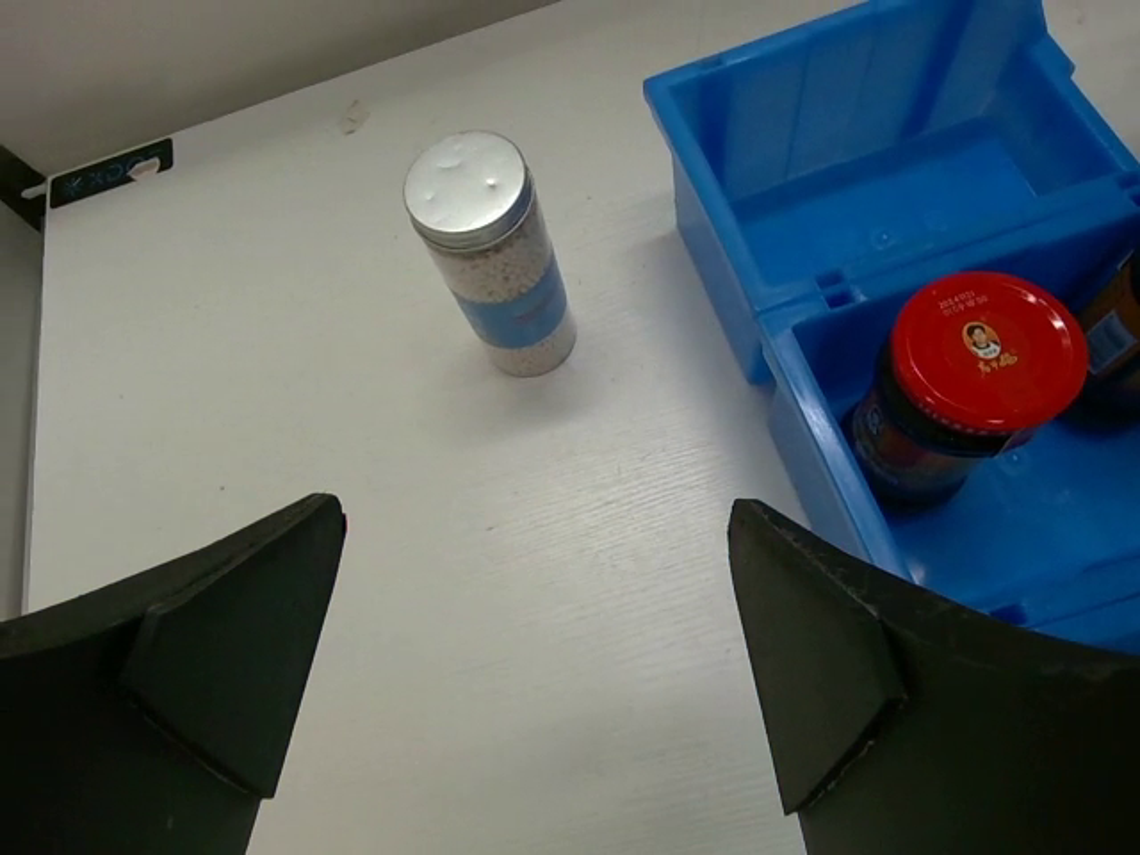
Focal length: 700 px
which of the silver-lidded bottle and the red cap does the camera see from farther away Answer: The silver-lidded bottle.
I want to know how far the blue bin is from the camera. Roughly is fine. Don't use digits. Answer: Forty-five centimetres.
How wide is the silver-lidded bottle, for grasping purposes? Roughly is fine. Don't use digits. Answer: Five centimetres.
